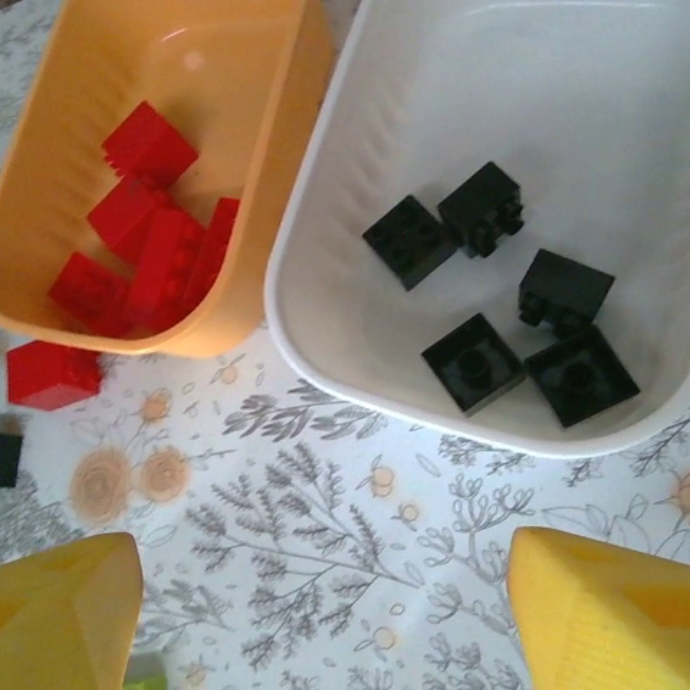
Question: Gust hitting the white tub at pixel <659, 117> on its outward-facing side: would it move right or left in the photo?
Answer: Left

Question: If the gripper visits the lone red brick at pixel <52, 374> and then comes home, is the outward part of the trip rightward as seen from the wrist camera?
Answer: No

